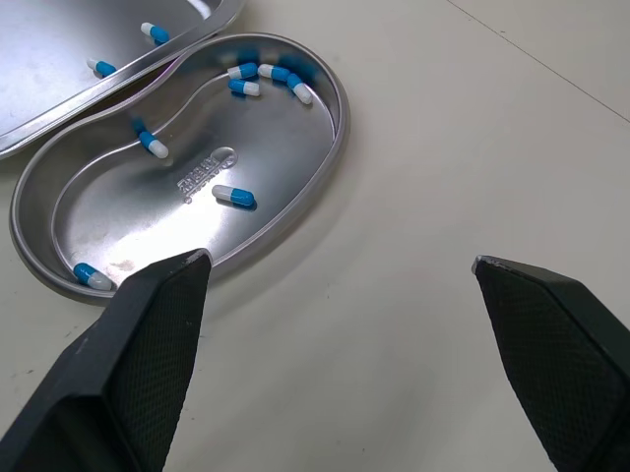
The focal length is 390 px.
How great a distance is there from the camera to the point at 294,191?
208mm

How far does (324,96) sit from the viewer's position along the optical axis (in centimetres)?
22.6

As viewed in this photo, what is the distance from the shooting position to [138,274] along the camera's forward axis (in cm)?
7.5

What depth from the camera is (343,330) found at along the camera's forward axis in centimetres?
17.6

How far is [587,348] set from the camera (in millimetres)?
62

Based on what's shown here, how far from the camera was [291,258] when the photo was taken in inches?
7.60

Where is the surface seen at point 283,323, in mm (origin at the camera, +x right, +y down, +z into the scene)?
(-15, 39, 179)

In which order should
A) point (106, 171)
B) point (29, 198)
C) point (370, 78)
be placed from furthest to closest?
point (370, 78)
point (106, 171)
point (29, 198)

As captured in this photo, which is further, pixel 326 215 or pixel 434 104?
pixel 434 104

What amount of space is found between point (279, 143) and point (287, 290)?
0.088 metres

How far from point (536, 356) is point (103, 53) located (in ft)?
0.960

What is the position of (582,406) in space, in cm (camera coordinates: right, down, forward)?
(4.4, 2.8, 6.3)

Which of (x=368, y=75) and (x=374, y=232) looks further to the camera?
(x=368, y=75)

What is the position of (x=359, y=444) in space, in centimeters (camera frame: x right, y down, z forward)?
(1.6, 7.8, 14.4)

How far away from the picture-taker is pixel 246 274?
0.190 meters

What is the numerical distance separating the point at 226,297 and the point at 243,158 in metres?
0.080

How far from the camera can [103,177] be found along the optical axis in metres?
0.207

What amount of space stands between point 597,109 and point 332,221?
18.4cm

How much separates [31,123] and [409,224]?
201mm

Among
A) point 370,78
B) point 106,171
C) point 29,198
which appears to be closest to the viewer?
point 29,198

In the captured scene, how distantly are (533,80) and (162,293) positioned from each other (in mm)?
266

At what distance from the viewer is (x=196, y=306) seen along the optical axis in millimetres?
90

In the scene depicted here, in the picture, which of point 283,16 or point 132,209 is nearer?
point 132,209
